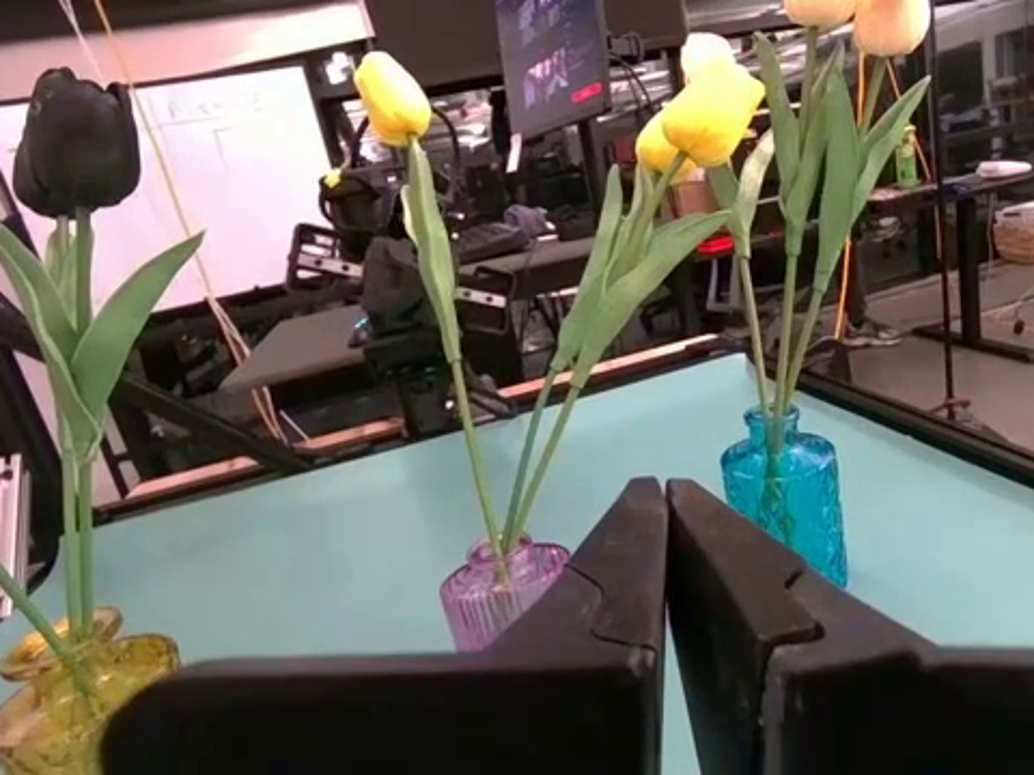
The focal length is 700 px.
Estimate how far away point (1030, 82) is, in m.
4.209
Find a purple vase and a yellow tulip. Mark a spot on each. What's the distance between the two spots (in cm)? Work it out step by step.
Purple vase: pixel (487, 601), depth: about 33.9 cm
Yellow tulip: pixel (386, 85), depth: about 34.2 cm
Offset across the image: about 25.8 cm
Depth offset = 34.2 - 33.9 = 0.3 cm
Straight-line distance = sqrt(offset across the image^2 + depth offset^2) = sqrt(25.8^2 + 0.3^2) = 25.8 cm
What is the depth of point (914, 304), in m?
3.946
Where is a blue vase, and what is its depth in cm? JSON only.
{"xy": [783, 491], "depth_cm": 37.3}
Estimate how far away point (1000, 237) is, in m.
4.342
